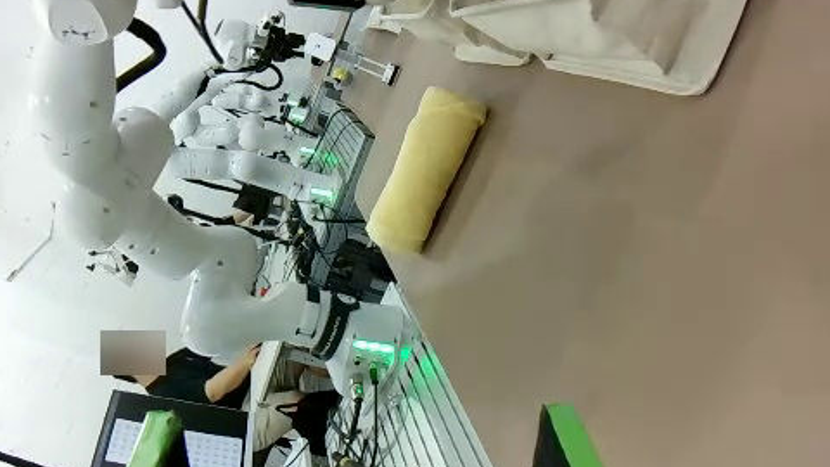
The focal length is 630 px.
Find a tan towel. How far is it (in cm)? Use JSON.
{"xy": [441, 132], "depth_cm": 72.9}
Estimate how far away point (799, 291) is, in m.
0.273
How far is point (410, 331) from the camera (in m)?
1.125
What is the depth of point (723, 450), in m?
0.290
